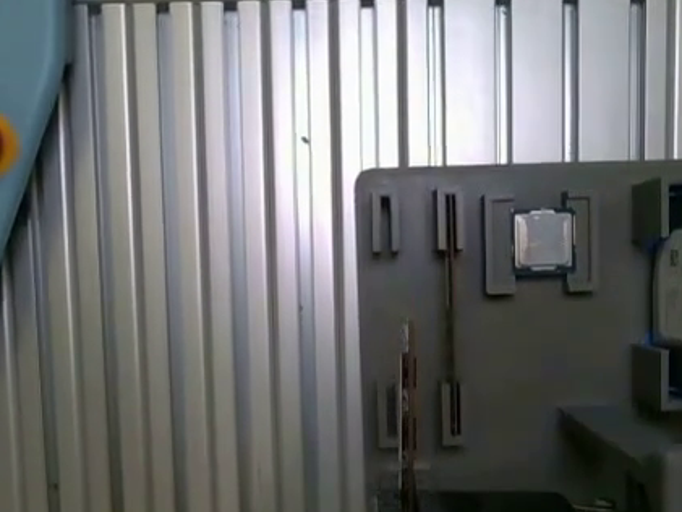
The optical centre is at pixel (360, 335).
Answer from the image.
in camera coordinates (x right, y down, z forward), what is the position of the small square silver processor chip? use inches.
(4.1, -2.3, 14.1)
